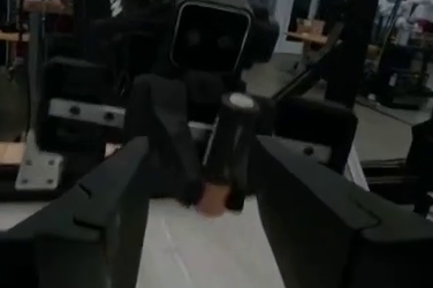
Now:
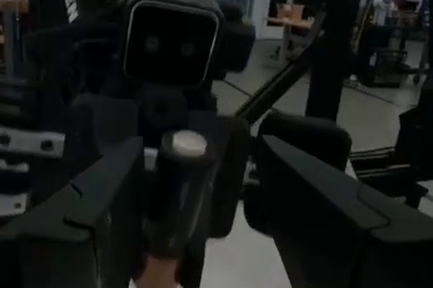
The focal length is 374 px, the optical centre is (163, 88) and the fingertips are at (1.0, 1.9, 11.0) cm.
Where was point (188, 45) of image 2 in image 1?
[225, 38]
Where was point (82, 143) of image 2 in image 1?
[141, 114]
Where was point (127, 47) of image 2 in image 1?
[174, 39]
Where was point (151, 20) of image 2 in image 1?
[195, 17]
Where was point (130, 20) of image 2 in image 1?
[178, 16]
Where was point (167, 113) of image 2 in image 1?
[207, 93]
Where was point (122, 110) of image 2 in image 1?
[175, 87]
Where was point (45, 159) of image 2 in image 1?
[107, 128]
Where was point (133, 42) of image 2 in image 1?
[179, 34]
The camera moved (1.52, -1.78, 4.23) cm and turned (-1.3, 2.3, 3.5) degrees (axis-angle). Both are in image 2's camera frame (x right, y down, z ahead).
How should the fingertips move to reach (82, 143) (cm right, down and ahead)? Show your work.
Same point in image 1: (141, 114)
Lens distortion: small
Corrected for the turn = (141, 114) rotated by (1.3, -2.3, -3.5) degrees = (127, 107)
Shift in x = 127 − 82 = 45 px
Pixels from centre = 127 − 163 = -36 px
Depth = (focal length × move right − pixels from centre × move ahead) / shift = (374 × 1.52 − (-36) × 4.23) / 45 = (568.48 − (-152.28)) / 45 = 720.76 / 45 = 16.0 cm
Right of the camera = (x − centre x) × depth / focal length = (82 − 163) × 16.0 / 374 = -3.5 cm
Down from the camera = (y − centre y) × depth / focal length = (143 − 88) × 16.0 / 374 = 2.4 cm
From the fingertips = (right, down, depth) − fingertips = (-3.5, 2.4, 16.0) − (1.0, 1.9, 11.0) = (-4.5, 0.5, 5.0) cm
If I closed now, would that point be between the fingertips? no
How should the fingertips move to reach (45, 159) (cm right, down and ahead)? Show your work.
Same point in image 1: (107, 128)
Lens distortion: small
Corrected for the turn = (107, 128) rotated by (1.3, -2.3, -3.5) degrees = (94, 123)
Shift in x = 94 − 45 = 49 px
Pixels from centre = 94 − 163 = -69 px
Depth = (focal length × move right − pixels from centre × move ahead) / shift = (374 × 1.52 − (-69) × 4.23) / 49 = (568.48 − (-291.87)) / 49 = 860.35 / 49 = 17.6 cm
Right of the camera = (x − centre x) × depth / focal length = (45 − 163) × 17.6 / 374 = -5.6 cm
Down from the camera = (y − centre y) × depth / focal length = (159 − 88) × 17.6 / 374 = 3.3 cm
From the fingertips = (right, down, depth) − fingertips = (-5.6, 3.3, 17.6) − (1.0, 1.9, 11.0) = (-6.6, 1.4, 6.6) cm
If I closed now, would that point be between the fingertips? no
